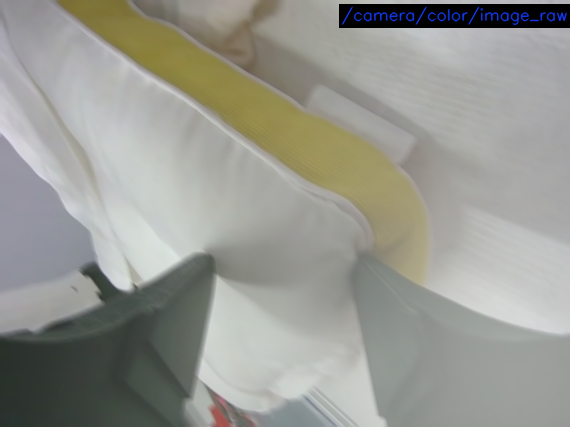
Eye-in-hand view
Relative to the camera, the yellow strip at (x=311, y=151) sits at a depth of 13 cm.
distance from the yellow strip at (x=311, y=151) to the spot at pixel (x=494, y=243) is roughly 9 cm
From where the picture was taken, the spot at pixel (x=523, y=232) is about 14 cm away.
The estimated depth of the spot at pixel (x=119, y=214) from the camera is 25 cm.
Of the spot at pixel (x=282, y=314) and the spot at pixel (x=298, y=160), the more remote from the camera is the spot at pixel (x=282, y=314).
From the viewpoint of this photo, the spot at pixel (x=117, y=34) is 16 cm away.
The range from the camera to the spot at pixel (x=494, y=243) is 15 cm.
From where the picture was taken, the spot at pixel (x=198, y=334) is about 13 cm away.
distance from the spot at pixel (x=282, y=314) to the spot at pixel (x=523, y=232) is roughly 10 cm
